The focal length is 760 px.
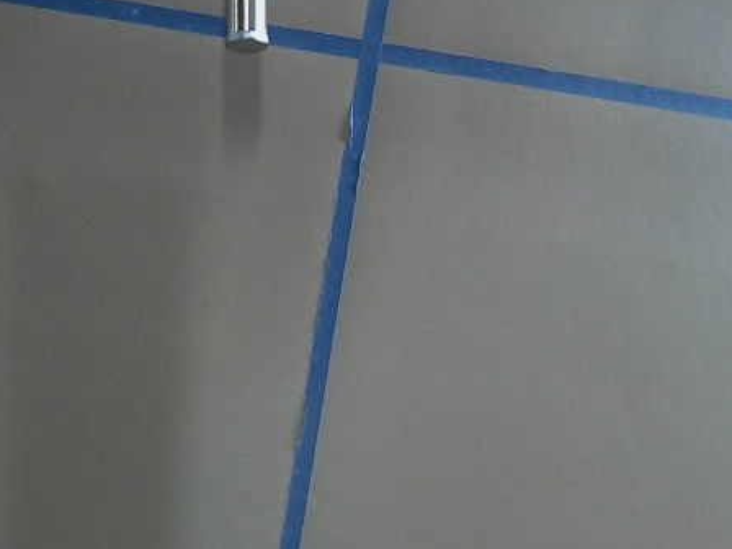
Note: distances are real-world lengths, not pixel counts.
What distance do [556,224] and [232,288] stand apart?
16.7 centimetres

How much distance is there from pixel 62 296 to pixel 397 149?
0.184 metres

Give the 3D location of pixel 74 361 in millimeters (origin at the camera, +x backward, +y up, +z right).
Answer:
(-372, -44, -147)

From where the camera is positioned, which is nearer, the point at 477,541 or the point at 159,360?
the point at 159,360

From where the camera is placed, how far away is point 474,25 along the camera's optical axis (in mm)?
380

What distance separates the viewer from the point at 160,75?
365 millimetres

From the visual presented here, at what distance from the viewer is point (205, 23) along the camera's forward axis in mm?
365

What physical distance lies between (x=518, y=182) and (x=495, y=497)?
0.533 feet

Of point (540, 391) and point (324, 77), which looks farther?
point (540, 391)

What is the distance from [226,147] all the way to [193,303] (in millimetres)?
80

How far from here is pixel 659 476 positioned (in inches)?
16.14

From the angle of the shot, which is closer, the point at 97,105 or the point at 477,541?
the point at 97,105

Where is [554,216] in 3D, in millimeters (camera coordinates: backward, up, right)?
(-392, 30, 96)

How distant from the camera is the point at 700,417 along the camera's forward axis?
41.0 centimetres

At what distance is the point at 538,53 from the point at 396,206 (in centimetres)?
10.5

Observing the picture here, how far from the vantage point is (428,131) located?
0.382 meters

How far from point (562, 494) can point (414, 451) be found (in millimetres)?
81

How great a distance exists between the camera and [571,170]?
15.40 inches

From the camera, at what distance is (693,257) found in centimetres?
40.2

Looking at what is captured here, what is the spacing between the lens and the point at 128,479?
0.380 metres

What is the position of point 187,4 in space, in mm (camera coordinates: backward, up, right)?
(-363, 134, -88)
